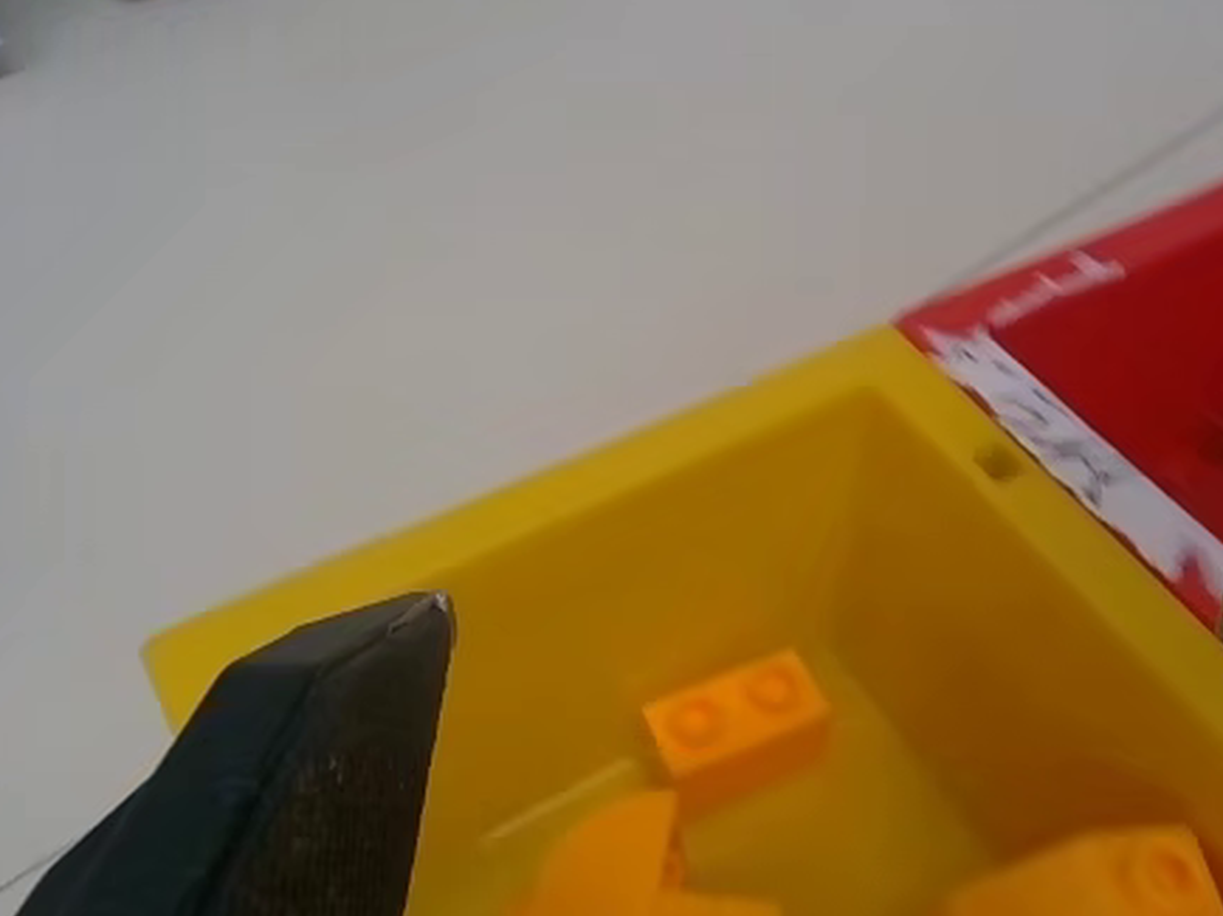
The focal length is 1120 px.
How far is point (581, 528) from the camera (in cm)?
15.6
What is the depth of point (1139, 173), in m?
0.328
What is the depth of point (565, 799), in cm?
19.4
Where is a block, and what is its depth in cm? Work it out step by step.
Pixel: (742, 731)
Opposite edges: (662, 766), (821, 693)
Apparent size = sqrt((821 - 662)**2 + (766 - 693)**2) = 175 px
True size ~ 3.0 cm
Distance = focal length * true size / apparent size = 1120 * 3.0 / 175 = 19.2 cm
